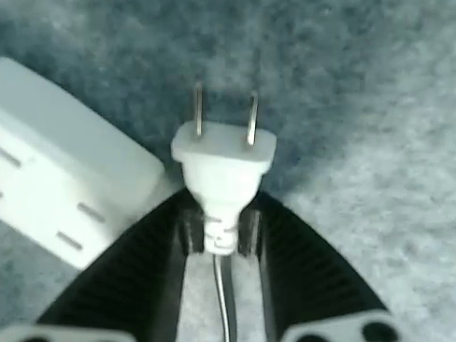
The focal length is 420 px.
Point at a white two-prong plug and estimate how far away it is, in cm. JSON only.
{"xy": [224, 159], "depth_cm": 9.4}
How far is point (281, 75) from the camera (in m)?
0.098
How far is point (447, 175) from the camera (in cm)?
10.6
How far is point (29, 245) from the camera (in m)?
0.135
